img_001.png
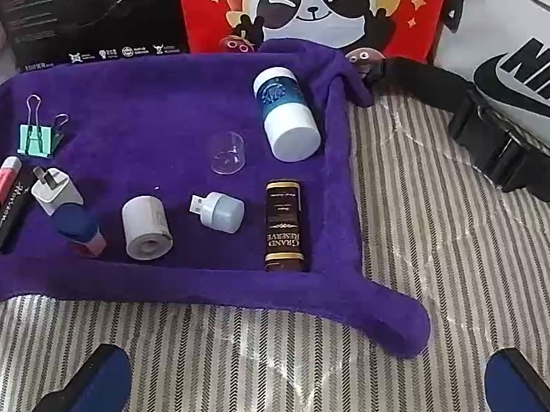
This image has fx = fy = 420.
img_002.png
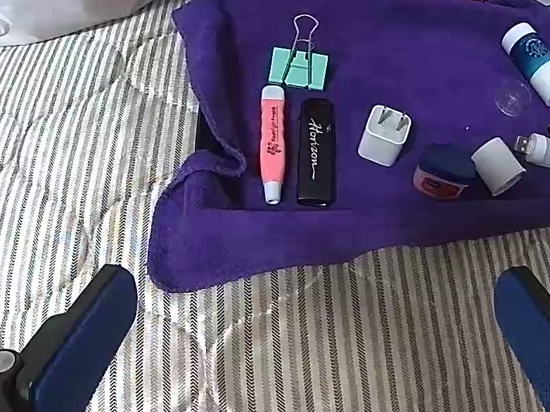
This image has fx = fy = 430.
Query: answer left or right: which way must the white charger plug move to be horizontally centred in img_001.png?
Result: Right
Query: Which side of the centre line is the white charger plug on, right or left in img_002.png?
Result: Right
